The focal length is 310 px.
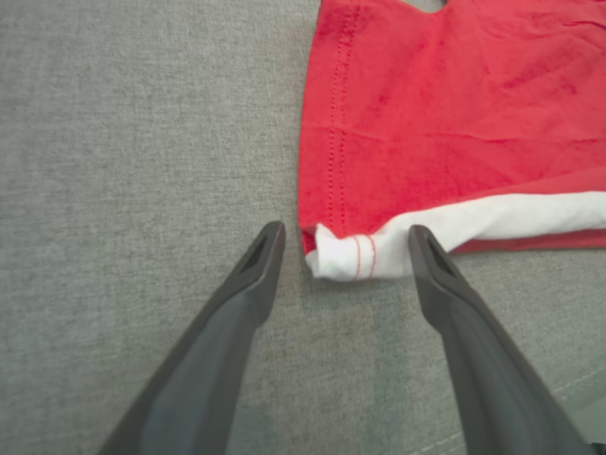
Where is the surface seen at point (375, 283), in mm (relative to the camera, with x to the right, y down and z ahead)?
(26, 20, 107)

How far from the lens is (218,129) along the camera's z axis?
114mm

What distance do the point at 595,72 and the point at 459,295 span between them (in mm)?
206

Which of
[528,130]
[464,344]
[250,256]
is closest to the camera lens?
[464,344]

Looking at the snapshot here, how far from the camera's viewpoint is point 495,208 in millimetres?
112

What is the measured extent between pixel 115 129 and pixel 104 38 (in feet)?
0.144

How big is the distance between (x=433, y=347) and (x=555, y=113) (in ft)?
0.489

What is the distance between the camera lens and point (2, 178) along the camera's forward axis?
0.316 ft

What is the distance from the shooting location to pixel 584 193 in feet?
0.395

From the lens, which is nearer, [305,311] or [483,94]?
[305,311]

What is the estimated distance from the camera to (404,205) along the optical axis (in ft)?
0.380

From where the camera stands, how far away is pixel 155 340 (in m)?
0.091

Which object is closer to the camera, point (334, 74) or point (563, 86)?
point (334, 74)

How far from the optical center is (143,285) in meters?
0.094

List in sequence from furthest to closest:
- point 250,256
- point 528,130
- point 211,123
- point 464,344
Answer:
point 528,130 → point 211,123 → point 250,256 → point 464,344

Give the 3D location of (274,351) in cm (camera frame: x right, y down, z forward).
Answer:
(-0.8, 3.8, 9.6)

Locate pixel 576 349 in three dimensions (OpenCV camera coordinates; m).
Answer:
(0.120, 0.054, 0.121)

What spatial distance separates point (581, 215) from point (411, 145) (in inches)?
3.16

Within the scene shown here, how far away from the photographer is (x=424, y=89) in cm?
13.5

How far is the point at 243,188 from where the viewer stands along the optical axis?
108 millimetres

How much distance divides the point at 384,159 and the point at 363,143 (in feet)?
0.035

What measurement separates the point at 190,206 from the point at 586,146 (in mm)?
199

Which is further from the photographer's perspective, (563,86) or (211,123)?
(563,86)
